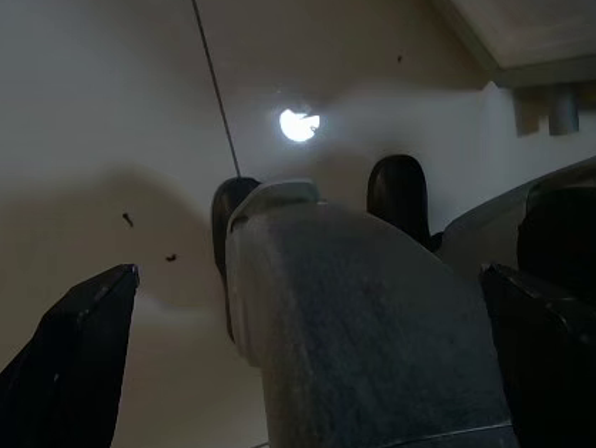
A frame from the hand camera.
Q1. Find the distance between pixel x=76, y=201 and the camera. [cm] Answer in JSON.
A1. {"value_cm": 56.3}

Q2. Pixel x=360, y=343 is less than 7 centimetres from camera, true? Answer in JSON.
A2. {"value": false}

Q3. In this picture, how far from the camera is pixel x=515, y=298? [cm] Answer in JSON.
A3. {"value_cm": 9.9}

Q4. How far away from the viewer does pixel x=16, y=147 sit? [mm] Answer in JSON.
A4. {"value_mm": 543}

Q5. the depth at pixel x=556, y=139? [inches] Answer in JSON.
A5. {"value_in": 27.3}

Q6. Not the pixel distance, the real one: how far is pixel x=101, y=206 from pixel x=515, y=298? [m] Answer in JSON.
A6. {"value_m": 0.526}

